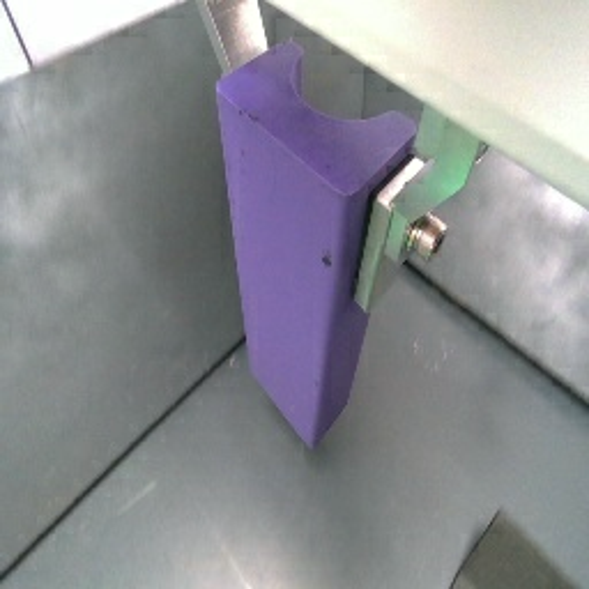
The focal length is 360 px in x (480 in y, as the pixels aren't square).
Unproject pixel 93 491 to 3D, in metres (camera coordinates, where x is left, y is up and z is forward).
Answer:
(0.145, -0.108, 0.266)

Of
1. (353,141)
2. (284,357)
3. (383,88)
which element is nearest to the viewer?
(353,141)

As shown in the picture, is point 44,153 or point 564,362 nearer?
point 44,153

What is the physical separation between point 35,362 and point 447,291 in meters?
0.335

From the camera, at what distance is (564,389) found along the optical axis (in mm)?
290

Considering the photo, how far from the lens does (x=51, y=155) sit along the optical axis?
24.8 centimetres

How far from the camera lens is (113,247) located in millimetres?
267

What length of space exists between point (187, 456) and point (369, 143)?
0.229 meters

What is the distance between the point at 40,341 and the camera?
0.805 feet

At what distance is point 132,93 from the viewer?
0.896ft

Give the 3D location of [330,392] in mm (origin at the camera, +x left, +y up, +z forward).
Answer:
(-23, -39, 195)

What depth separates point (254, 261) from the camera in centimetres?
17.1

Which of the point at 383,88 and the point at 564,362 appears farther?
the point at 383,88

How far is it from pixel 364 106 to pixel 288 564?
331mm

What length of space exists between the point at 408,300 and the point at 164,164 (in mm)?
234

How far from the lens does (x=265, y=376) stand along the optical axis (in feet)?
0.767

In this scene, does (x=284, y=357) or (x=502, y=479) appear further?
(x=502, y=479)

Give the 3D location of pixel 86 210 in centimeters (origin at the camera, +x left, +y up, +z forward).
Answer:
(14.5, 4.7, 25.8)

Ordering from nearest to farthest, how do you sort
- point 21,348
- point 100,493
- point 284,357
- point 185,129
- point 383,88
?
point 284,357
point 21,348
point 100,493
point 185,129
point 383,88

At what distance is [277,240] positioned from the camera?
146 millimetres

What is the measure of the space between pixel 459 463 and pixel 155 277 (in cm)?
25.4

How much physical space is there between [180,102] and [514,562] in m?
0.332

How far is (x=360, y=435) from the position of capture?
0.279 m
